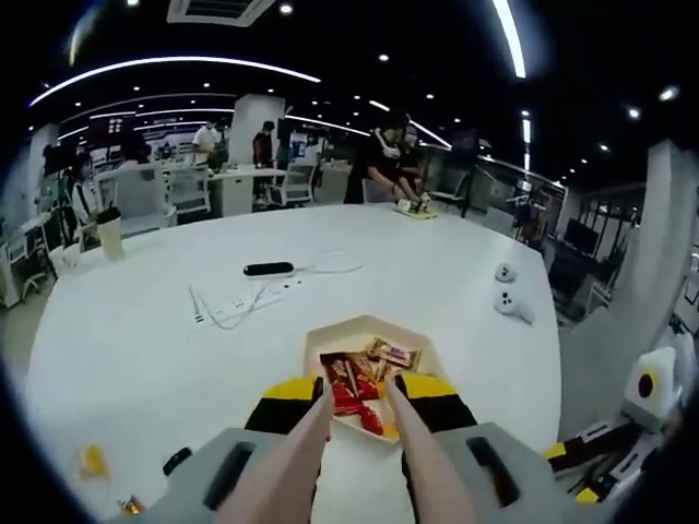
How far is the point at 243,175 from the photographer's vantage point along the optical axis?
2326mm

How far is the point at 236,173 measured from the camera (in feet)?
7.949

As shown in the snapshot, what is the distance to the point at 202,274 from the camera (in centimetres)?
44.9

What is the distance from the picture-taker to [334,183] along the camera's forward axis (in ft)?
15.296

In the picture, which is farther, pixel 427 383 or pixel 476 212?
pixel 476 212

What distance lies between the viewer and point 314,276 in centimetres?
53.1

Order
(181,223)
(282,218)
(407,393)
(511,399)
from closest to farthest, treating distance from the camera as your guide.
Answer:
(407,393)
(511,399)
(282,218)
(181,223)

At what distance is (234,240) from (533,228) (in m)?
5.291

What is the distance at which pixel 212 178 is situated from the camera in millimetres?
2063

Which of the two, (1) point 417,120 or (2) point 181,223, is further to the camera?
(1) point 417,120

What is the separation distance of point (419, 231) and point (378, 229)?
23.1cm

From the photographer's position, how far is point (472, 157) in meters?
1.600

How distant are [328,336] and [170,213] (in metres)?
1.385

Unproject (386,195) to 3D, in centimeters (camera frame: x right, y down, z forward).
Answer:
(22.2, -52.0, 160.0)

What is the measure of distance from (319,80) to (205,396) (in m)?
4.660

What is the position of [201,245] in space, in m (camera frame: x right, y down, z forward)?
(-0.461, -0.069, 0.581)

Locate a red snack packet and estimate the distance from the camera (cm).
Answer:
(352, 391), 25.7 cm

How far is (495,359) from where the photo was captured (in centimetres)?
35.4

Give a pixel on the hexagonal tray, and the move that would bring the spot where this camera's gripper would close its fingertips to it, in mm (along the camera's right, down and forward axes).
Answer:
(328, 333), offset (-38, 48, 213)
